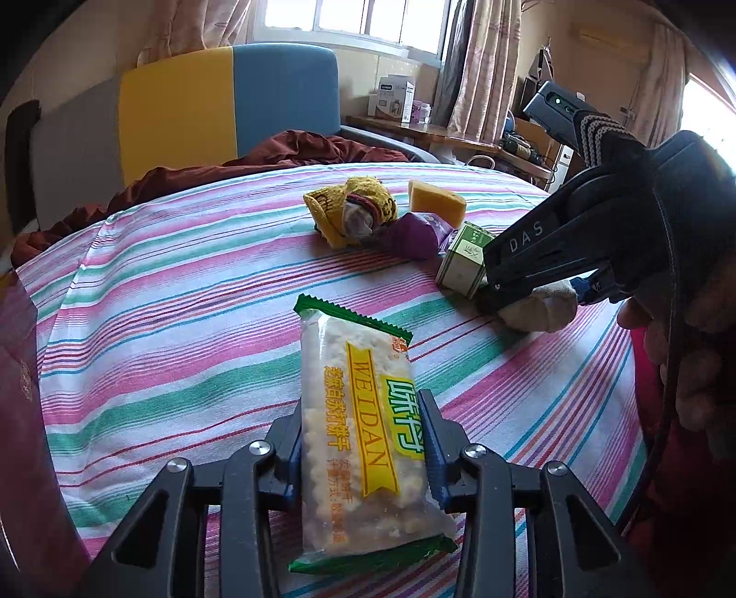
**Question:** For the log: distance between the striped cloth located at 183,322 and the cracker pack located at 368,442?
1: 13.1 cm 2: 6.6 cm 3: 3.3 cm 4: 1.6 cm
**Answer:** 1: 13.1 cm

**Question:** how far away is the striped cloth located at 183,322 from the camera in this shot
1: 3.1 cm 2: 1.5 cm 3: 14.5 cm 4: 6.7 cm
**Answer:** 3: 14.5 cm

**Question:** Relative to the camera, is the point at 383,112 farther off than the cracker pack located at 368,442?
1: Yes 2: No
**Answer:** 1: Yes

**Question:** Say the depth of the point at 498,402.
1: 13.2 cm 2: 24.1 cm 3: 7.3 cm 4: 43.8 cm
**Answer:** 1: 13.2 cm

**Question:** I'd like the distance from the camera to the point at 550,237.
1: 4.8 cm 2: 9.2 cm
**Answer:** 2: 9.2 cm

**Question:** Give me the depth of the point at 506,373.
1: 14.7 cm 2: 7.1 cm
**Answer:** 1: 14.7 cm

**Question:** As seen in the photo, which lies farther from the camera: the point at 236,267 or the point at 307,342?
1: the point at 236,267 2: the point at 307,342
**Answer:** 1: the point at 236,267

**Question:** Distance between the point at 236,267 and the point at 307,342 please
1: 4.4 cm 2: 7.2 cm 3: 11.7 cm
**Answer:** 3: 11.7 cm

